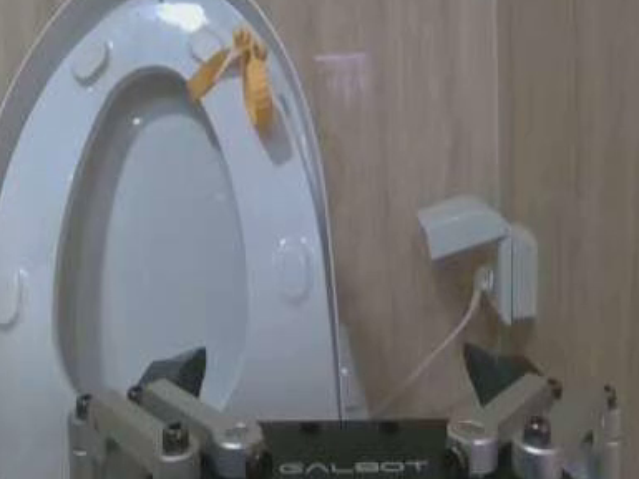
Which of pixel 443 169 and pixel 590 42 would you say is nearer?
pixel 590 42

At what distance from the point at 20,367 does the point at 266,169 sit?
289mm

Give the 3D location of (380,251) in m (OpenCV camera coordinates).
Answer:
(0.104, 0.013, 0.918)

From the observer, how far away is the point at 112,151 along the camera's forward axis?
59.8cm

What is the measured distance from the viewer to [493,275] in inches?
32.04

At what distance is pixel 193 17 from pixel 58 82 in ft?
0.514

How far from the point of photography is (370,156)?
0.901 m

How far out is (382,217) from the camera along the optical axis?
2.994 ft

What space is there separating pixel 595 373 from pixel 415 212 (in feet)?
1.168

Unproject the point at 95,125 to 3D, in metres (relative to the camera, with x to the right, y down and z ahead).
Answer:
(-0.243, -0.094, 0.576)

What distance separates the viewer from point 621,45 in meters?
0.547

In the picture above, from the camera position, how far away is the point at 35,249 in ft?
1.820

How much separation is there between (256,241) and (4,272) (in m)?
0.261

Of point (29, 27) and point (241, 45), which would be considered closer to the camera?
point (241, 45)

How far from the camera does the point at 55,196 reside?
1.845ft

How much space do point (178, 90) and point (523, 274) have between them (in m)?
0.512

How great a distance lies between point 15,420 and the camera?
1.809ft

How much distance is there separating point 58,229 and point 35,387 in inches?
4.76

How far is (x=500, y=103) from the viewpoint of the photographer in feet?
2.910

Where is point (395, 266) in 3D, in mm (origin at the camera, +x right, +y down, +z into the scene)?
(130, 32, 921)

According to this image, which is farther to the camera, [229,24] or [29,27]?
[29,27]
